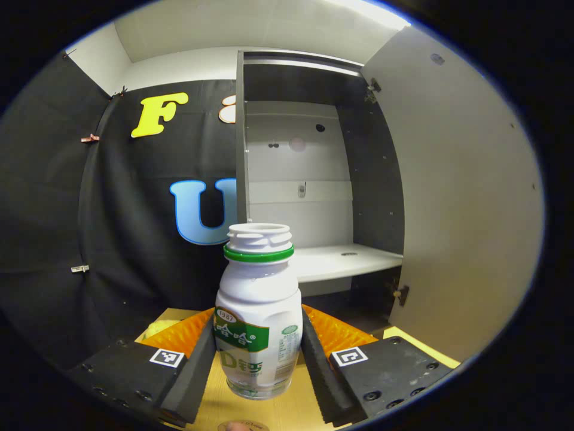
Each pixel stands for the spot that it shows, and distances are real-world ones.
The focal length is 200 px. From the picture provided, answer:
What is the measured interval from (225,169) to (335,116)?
522mm

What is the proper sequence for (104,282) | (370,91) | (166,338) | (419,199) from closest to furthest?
(166,338), (419,199), (370,91), (104,282)

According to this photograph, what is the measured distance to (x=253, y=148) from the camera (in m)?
0.594

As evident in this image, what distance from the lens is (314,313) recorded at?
0.123 meters

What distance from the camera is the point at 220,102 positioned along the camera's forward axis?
78.1 cm

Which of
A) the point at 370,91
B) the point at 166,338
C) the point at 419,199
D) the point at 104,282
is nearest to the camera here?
the point at 166,338

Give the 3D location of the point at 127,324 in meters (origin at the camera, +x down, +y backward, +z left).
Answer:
(0.649, -0.562, 0.783)

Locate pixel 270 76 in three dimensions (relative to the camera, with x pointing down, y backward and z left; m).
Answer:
(-0.462, -0.419, 0.025)

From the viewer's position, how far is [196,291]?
2.198 ft

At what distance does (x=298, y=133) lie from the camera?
2.043 feet

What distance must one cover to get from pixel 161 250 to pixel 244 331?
0.762 m

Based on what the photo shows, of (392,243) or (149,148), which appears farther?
(149,148)

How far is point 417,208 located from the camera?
1.095ft

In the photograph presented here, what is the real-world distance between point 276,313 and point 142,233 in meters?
0.819

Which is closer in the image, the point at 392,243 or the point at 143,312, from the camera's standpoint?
the point at 392,243

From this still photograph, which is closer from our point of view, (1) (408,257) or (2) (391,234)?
(1) (408,257)

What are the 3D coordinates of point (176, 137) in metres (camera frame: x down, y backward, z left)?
(-0.414, -0.706, 0.491)

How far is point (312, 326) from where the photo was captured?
105mm

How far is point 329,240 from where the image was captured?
625 millimetres

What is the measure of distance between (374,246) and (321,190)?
0.262 metres

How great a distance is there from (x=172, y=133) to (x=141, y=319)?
105.6 cm

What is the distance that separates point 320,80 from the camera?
0.446 meters

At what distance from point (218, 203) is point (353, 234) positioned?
528 millimetres
